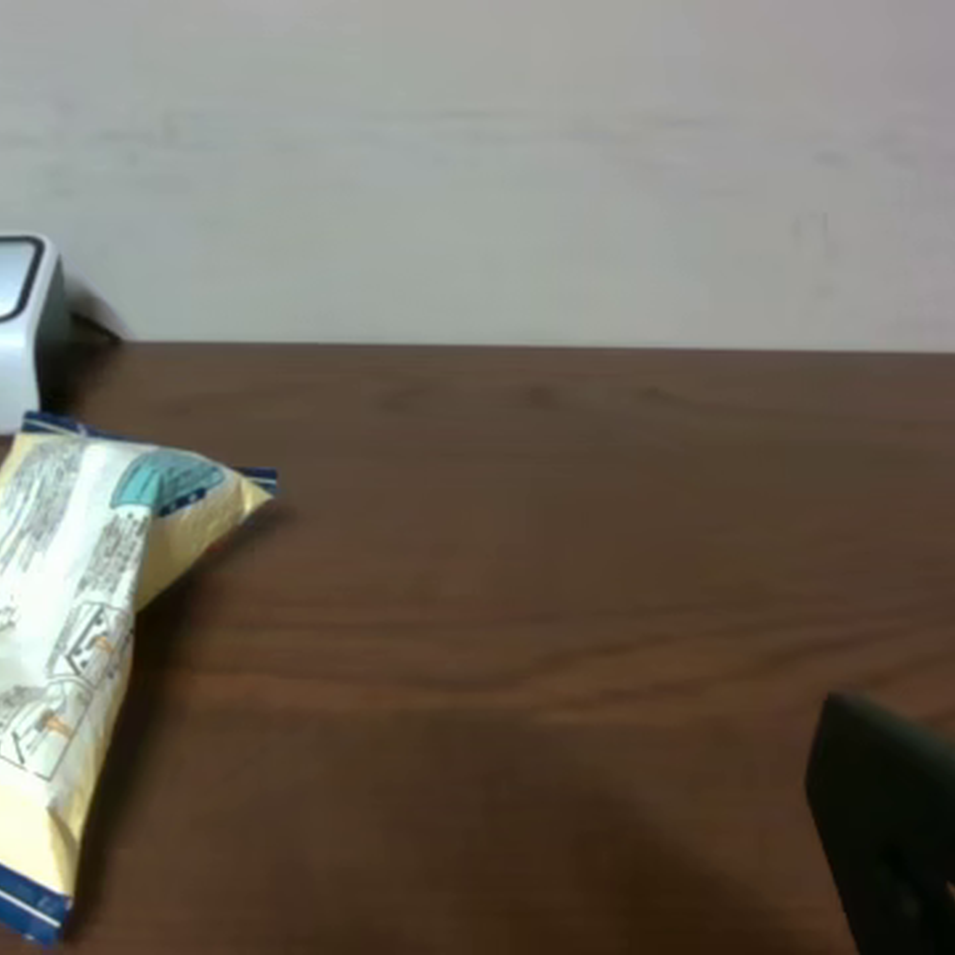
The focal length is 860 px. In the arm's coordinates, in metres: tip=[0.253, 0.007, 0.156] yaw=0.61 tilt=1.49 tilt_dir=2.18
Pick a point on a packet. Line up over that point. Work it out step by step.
Packet: at (104, 508)
Spot straight below the gripper: below the image
Offset right in the image ~ -0.098 m
Offset up in the image ~ 0.215 m
Image right, in the arm's axes = (cos(yaw), sin(yaw)) = (cos(0.61), sin(0.61)) = (0.820, 0.573)
Image up, in the arm's axes = (-sin(yaw), cos(yaw)) = (-0.573, 0.820)
Move = offset right * image right + offset up * image up = -0.098 * (0.820, 0.573) + 0.215 * (-0.573, 0.820) = (-0.204, 0.120) m
Goal = tip + move = (0.253, 0.007) + (-0.204, 0.120) = (0.049, 0.127) m
Distance to move = sqrt((-0.204)**2 + 0.120**2) = 0.237 m
Lined up already (within 0.02 m)? 0.237 >= 0.02, so no
